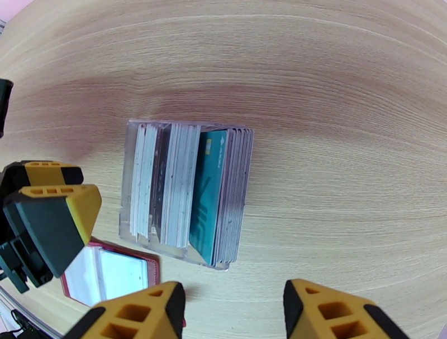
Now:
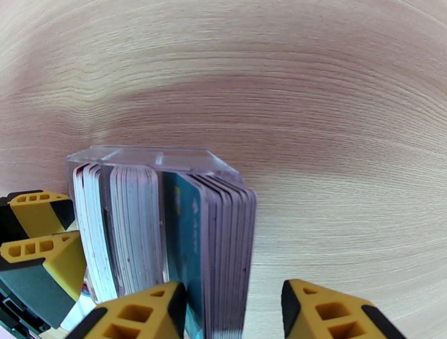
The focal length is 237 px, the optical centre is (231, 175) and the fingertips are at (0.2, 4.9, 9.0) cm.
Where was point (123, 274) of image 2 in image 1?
[165, 188]
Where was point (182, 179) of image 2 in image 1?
[215, 131]
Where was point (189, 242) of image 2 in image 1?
[214, 164]
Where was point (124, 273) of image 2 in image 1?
[165, 187]
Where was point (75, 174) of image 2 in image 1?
[140, 126]
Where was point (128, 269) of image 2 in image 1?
[169, 183]
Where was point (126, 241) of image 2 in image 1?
[173, 164]
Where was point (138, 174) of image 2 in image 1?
[189, 125]
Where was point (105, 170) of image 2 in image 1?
[162, 126]
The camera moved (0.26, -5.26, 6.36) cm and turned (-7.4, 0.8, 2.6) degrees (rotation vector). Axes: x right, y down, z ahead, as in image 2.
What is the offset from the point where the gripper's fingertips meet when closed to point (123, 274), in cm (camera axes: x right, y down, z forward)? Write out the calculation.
Match in image 1: (165, 188)
Lens distortion: too large to triangulate
Estimated depth ≈ 8.9 cm
Right of the camera ≈ -4.8 cm
Down from the camera ≈ 4.4 cm
From the fingertips = (right, down, depth) - fingertips = (-4.8, 4.4, 8.9) - (0.2, 4.9, 9.0) = (-5.0, -0.5, -0.1) cm
Between the fingers? no
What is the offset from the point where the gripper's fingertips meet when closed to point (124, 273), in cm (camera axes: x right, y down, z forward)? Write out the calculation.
Match in image 1: (165, 187)
Lens distortion: too large to triangulate
Estimated depth ≈ 8.8 cm
Right of the camera ≈ -4.7 cm
Down from the camera ≈ 4.3 cm
From the fingertips = (right, down, depth) - fingertips = (-4.7, 4.3, 8.8) - (0.2, 4.9, 9.0) = (-4.9, -0.6, -0.2) cm
Between the fingers? maybe
